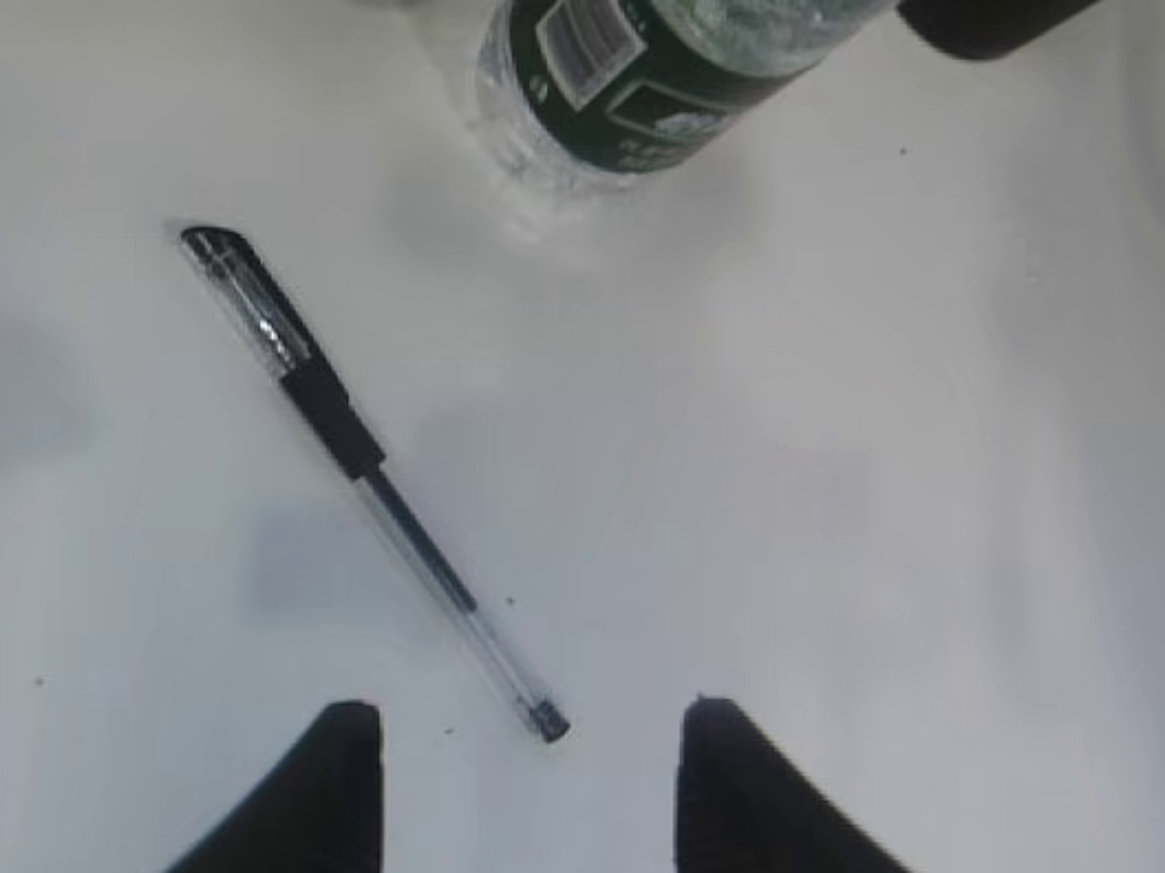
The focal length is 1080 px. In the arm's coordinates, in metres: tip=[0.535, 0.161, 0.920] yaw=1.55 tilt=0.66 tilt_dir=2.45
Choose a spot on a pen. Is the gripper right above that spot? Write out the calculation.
Pen: at (287, 351)
Where the gripper would land: (248, 703)
Error right in the picture ≈ 0.004 m
Error up in the picture ≈ 0.082 m
Picture right, in the arm's axes = (cos(yaw), sin(yaw)) = (cos(1.55), sin(1.55)) = (0.021, 1.000)
Picture up, in the arm's axes = (-sin(yaw), cos(yaw)) = (-1.000, 0.021)
Move = error right * picture right + error up * picture up = 0.004 * (0.021, 1.000) + 0.082 * (-1.000, 0.021) = (-0.082, 0.006) m
New position = tip + move = (0.535, 0.161) + (-0.082, 0.006) = (0.453, 0.167) m
Distance to move = sqrt((-0.082)^2 + 0.006^2) = 0.082 m
Lined up (within 0.02 m)? 0.082 >= 0.02, so no
